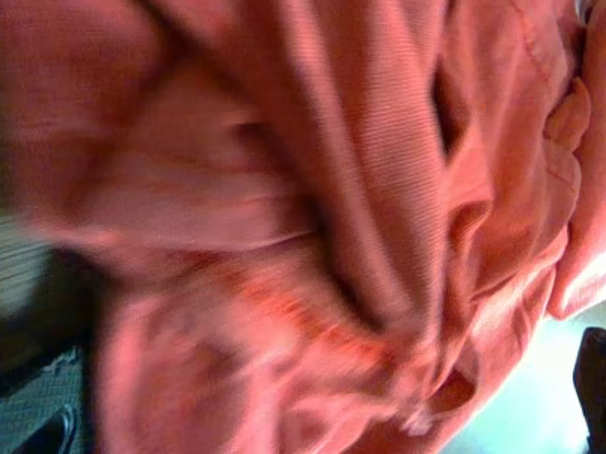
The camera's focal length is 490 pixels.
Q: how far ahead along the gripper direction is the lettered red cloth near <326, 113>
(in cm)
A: 1.6 cm.
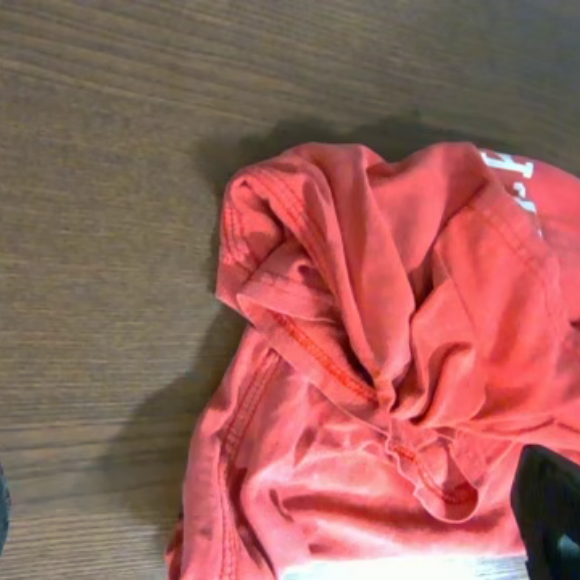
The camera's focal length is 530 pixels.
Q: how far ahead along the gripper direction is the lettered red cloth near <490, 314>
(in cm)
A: 14.4 cm.
